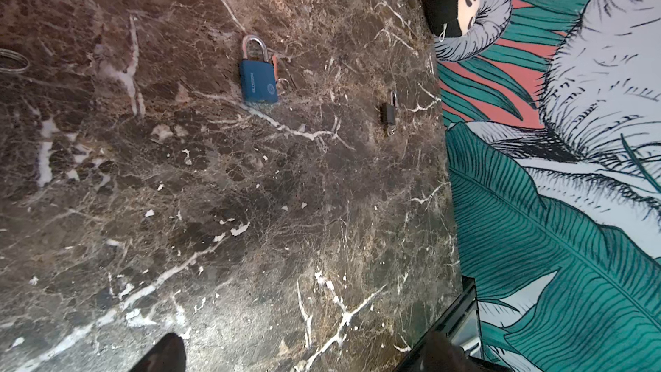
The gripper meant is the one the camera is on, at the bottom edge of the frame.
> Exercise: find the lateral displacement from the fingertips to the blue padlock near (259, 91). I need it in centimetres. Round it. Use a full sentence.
The lateral shift required before the jaws line up with the blue padlock near (259, 91) is 4cm to the left.
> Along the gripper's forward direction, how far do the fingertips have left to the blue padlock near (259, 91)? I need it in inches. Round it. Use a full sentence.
Moving straight along its axis, the tool tip reaches the level of the blue padlock near (259, 91) after 9in.
